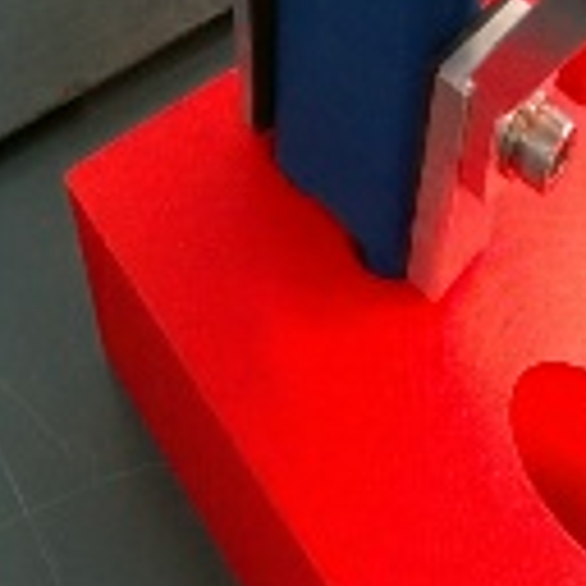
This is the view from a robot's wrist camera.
Pixel 295,290 — depth? Answer in a sentence.

That's 0.14 m.

From the viewpoint of this shot, is pixel 345,185 under 0.1 m away? (yes/no)

No

Report the depth value at pixel 414,423. Tell me briefly.

About 0.13 m from the camera.

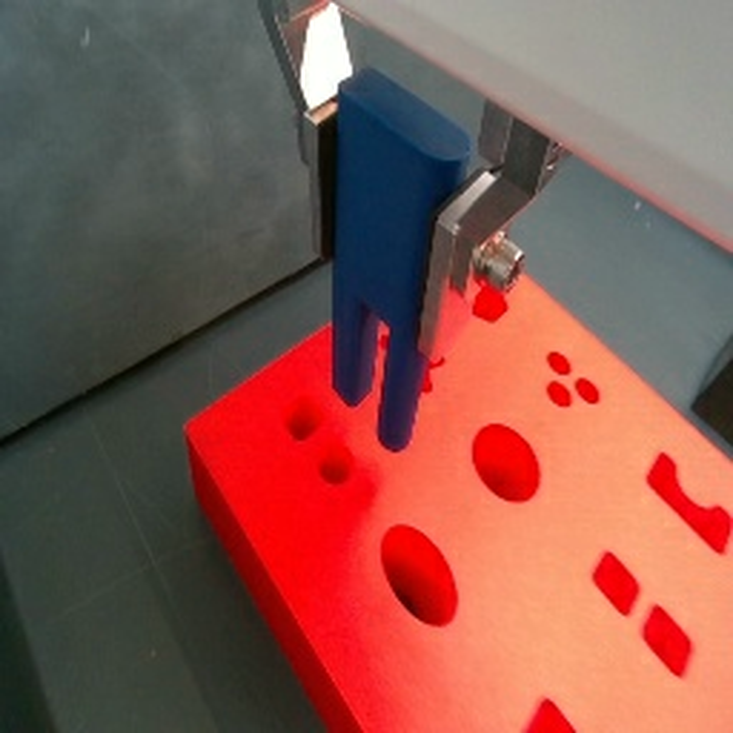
Pixel 24,133 — depth? Answer in a sentence.

That's 0.24 m.

From the viewpoint of this shot, is pixel 639,634 under 0.1 m away? (yes/no)

No

Report the depth value at pixel 64,247. Tell me briefly.

About 0.25 m from the camera.

